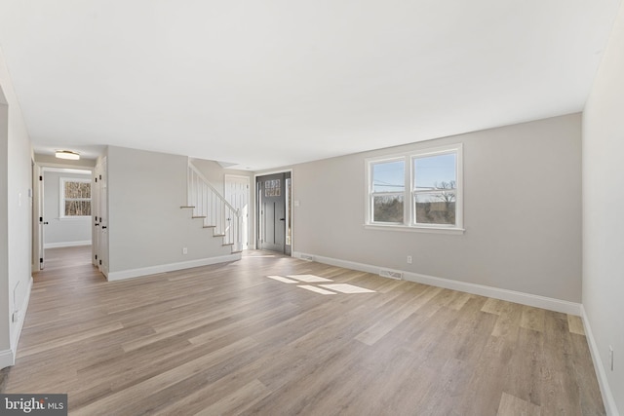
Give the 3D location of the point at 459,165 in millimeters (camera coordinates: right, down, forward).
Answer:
(2207, -641, 3900)

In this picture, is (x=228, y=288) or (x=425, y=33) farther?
(x=228, y=288)

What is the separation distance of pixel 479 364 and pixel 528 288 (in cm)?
186

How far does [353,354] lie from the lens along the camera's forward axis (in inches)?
89.9

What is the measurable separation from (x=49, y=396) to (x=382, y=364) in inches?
94.1

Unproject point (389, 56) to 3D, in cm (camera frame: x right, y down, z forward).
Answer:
(56, -109, 187)

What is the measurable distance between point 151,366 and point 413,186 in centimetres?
419

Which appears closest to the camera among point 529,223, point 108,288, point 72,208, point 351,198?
point 529,223

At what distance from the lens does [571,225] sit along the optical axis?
3051mm

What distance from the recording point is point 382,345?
95.7 inches

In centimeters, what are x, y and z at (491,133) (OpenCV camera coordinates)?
(248, -102, 360)

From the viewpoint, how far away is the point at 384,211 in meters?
4.95

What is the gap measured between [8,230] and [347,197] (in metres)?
4.63

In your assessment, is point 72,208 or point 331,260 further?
point 72,208

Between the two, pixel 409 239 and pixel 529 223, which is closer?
pixel 529 223

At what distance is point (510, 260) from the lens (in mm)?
3465

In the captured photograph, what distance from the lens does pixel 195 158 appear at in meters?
5.79

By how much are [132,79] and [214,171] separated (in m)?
4.85

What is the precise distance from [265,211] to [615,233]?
22.2 feet

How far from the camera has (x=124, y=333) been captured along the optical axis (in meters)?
2.64

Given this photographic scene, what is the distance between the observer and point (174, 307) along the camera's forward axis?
10.9 ft

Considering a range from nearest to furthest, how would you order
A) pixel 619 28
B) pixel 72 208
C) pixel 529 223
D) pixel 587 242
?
1. pixel 619 28
2. pixel 587 242
3. pixel 529 223
4. pixel 72 208

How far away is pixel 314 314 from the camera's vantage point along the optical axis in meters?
3.12
